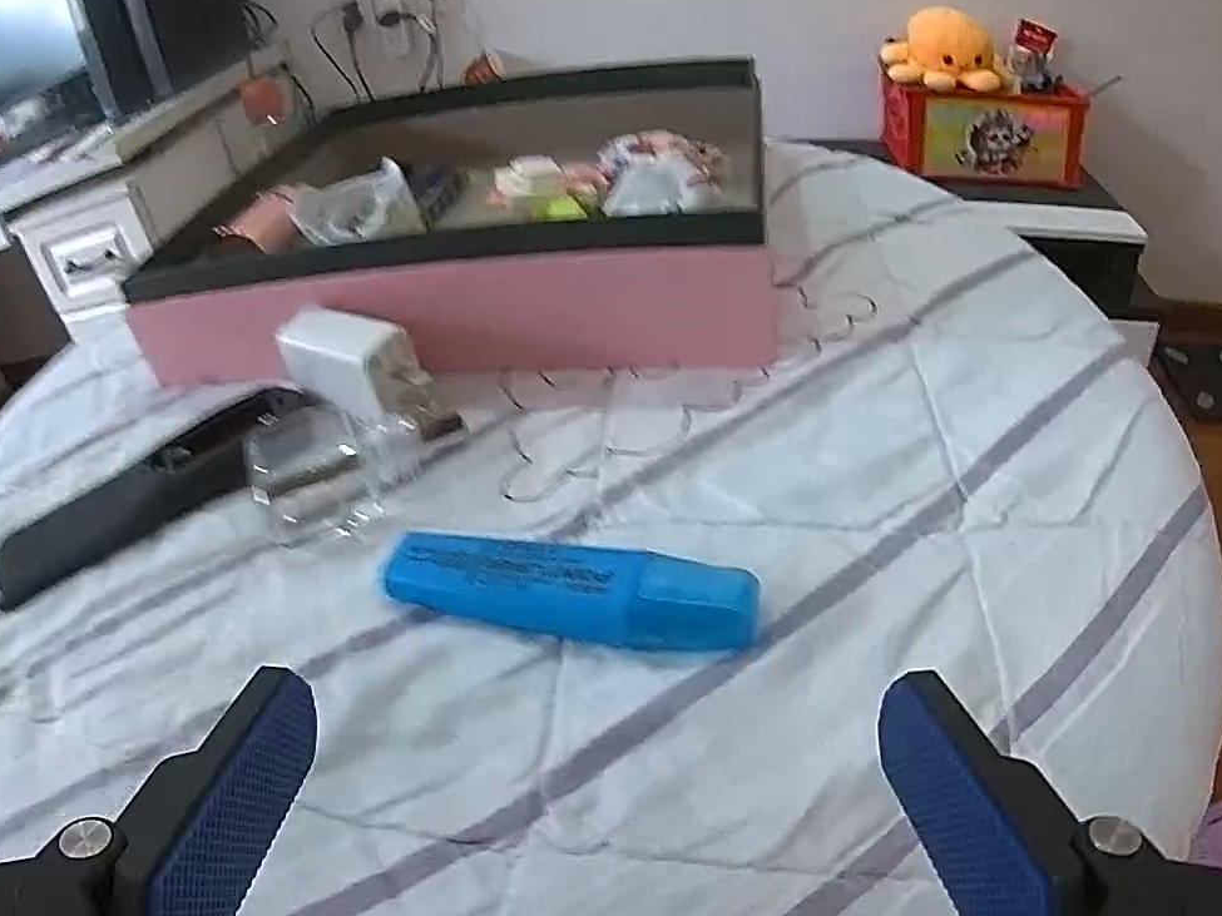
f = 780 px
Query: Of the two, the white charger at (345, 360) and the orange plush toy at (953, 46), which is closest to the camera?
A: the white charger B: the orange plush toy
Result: A
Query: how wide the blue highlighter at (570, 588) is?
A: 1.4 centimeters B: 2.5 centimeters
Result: B
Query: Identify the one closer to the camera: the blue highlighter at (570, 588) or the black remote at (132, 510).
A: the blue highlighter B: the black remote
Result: A
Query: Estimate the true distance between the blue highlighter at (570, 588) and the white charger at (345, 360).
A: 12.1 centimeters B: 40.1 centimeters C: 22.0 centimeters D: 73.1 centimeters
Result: A
